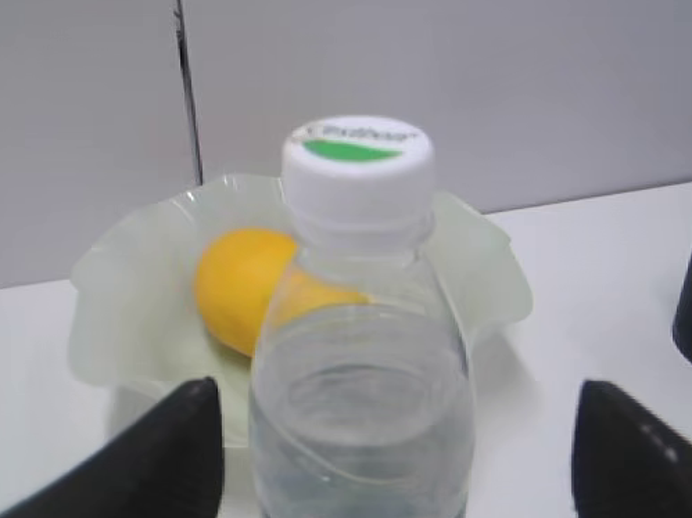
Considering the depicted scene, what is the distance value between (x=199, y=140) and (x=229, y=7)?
3.08 inches

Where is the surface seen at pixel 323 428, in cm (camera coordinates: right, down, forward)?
(-0.5, 3.9, 15.8)

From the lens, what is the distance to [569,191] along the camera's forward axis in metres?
0.506

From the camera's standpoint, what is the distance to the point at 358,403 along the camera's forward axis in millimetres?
157

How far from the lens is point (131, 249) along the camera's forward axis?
0.349 metres

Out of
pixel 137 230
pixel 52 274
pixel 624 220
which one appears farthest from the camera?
pixel 624 220

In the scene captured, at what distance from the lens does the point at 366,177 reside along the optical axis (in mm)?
129

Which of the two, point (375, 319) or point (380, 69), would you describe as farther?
point (380, 69)

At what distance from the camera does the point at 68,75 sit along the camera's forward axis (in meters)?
0.368

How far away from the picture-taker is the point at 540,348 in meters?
0.352

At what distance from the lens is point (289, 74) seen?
402mm

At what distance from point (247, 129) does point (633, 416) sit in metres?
0.343

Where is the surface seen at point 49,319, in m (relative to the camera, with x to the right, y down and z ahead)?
(-0.161, 0.033, 0.383)

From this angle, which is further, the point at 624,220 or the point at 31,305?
the point at 624,220

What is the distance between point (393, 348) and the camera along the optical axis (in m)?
0.157

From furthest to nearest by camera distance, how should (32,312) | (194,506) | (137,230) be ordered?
(32,312) → (137,230) → (194,506)

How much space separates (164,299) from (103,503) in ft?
0.904

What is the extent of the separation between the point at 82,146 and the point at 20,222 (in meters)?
0.057

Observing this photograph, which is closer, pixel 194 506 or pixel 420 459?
pixel 194 506

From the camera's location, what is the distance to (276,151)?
424 mm

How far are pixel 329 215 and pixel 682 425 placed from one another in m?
0.244

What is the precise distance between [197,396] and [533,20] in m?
0.390

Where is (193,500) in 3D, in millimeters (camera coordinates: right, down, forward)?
(-23, 37, 107)
